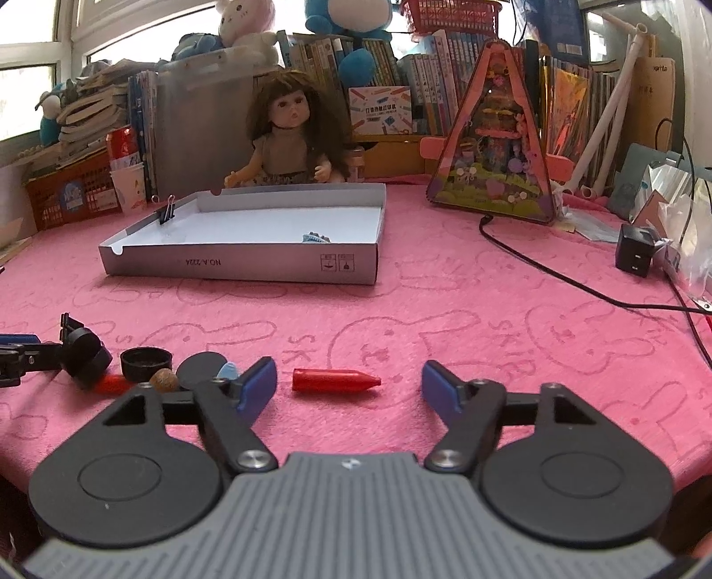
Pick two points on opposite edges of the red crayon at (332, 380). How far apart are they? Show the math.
True size ~ 4.5 cm
Opposite edges: (293, 380), (380, 382)
Apparent size = sqrt((380 - 293)**2 + (382 - 380)**2) = 87 px
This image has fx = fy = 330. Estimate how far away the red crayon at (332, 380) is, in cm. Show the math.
Distance = focal length * true size / apparent size = 330 * 4.5 / 87 = 17.1 cm
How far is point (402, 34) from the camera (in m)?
0.60
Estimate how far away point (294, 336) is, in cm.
21.1
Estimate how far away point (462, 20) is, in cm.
49.5
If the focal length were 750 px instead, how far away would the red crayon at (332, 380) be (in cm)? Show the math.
Distance = focal length * true size / apparent size = 750 * 4.5 / 87 = 38.8 cm
